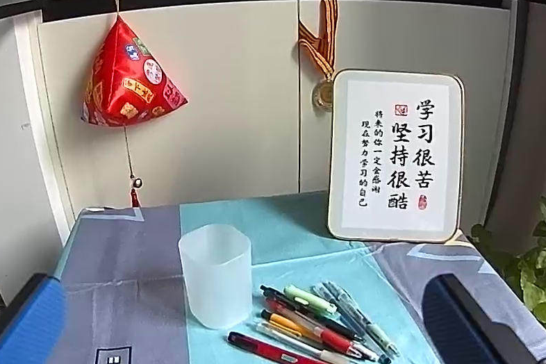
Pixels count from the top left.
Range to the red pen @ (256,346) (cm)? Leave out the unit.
41.3
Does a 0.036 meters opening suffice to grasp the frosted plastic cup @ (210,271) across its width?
no
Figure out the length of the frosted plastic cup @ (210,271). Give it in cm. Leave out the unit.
11.8
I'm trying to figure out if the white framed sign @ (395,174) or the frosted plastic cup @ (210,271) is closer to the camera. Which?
frosted plastic cup
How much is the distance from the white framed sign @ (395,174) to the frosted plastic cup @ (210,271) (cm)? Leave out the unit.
31.0
